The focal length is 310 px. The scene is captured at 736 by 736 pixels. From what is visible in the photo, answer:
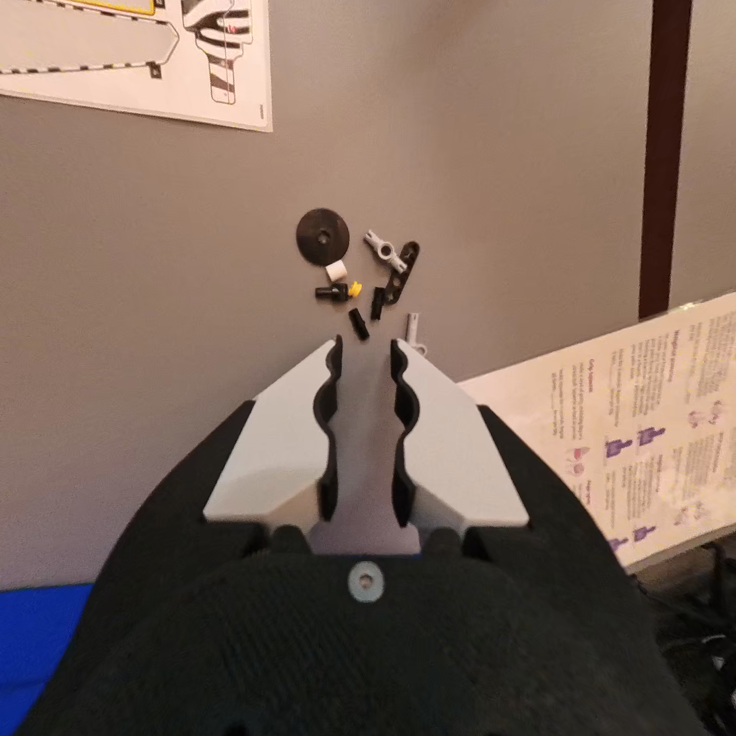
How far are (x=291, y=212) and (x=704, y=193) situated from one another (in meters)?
0.222

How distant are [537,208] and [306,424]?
15.8cm

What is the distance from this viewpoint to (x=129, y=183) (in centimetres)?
12.3

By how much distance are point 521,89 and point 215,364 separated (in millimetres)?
189

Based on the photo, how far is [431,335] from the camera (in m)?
0.168

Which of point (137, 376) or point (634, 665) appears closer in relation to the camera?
point (634, 665)

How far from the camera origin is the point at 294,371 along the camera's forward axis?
0.107 m

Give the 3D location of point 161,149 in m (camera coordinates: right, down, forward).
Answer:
(-0.082, -0.086, 0.122)

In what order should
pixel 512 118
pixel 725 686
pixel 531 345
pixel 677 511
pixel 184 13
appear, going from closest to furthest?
pixel 184 13
pixel 512 118
pixel 531 345
pixel 677 511
pixel 725 686

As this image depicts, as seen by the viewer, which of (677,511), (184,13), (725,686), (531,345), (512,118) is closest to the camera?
(184,13)

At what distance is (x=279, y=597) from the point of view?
0.157 ft

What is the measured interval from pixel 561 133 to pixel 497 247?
2.22 inches

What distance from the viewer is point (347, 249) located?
146 mm

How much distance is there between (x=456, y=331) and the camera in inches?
6.69

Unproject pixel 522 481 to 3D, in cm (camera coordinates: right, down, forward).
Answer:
(3.5, 2.6, 7.0)

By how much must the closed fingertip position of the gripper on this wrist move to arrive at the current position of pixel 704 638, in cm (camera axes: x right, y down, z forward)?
(188.7, 153.2, 157.8)

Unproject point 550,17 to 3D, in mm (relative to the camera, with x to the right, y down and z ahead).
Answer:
(77, -149, 131)

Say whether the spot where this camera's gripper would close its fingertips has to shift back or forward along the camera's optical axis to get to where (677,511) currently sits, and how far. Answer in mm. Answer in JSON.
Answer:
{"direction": "forward", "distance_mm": 101}

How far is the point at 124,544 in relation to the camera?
5.8cm

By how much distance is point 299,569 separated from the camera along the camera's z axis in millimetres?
51

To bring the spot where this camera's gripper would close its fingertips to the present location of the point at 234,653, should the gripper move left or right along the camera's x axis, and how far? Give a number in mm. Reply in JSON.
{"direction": "left", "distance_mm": 18}

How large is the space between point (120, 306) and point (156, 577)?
128mm

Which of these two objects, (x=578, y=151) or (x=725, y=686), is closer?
(x=578, y=151)

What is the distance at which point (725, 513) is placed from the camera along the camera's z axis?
10.42 inches

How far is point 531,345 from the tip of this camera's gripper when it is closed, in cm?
10.0

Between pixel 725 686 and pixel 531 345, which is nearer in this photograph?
pixel 531 345

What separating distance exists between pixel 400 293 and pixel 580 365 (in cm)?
12.5
